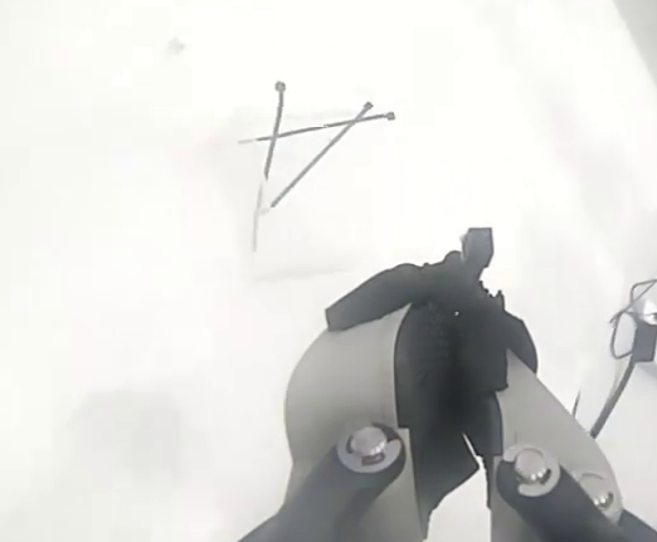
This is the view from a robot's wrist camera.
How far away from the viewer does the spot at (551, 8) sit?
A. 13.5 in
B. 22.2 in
B. 22.2 in
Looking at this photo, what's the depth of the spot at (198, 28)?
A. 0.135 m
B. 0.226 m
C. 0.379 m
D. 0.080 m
C. 0.379 m
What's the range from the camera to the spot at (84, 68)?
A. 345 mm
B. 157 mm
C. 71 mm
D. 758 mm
A. 345 mm
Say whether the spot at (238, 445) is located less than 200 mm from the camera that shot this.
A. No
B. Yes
A. No
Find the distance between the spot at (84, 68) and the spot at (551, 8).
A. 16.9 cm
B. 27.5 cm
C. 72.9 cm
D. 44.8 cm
D. 44.8 cm
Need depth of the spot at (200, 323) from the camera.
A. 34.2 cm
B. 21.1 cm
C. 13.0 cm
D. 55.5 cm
A. 34.2 cm
